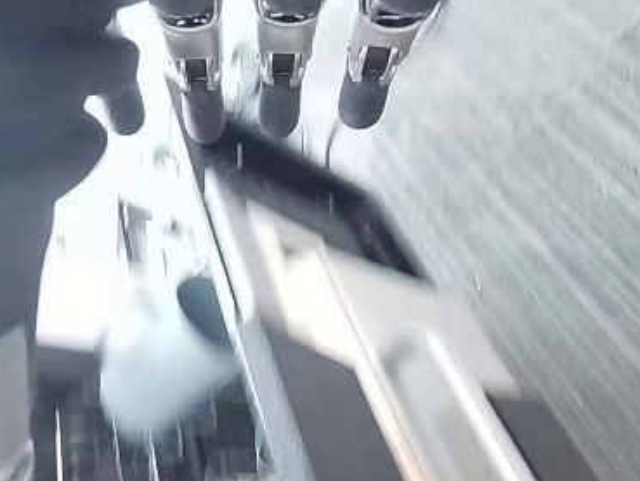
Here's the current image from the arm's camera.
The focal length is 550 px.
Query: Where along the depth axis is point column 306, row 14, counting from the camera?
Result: 0.133 m.
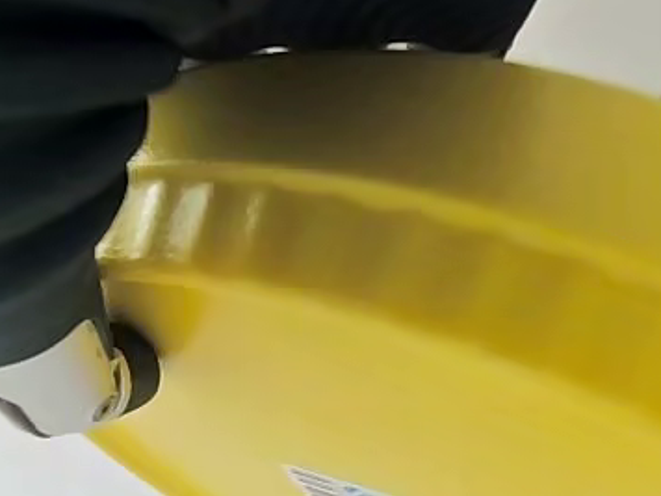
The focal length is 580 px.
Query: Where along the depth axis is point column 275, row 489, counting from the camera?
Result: 0.172 m.
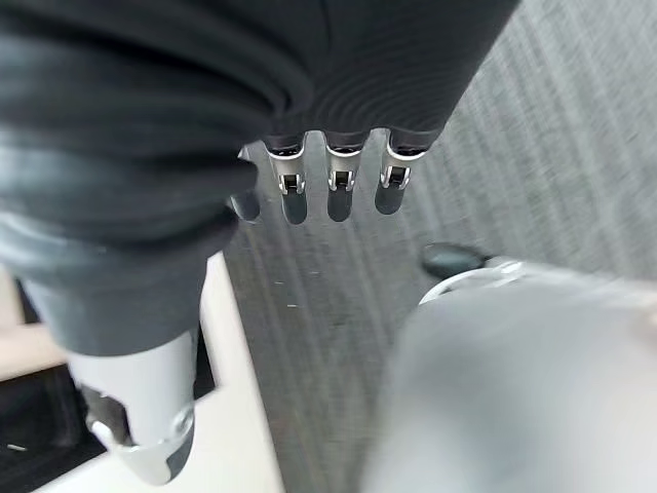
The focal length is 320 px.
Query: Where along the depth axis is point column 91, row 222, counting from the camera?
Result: 0.051 m.
